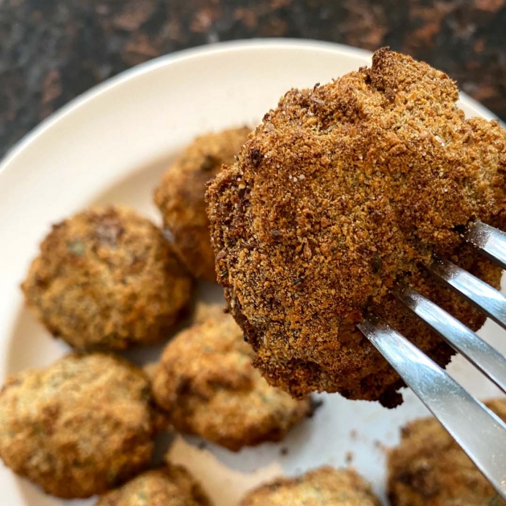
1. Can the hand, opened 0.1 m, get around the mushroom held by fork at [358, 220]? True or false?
true
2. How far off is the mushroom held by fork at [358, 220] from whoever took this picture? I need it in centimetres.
11.9 cm
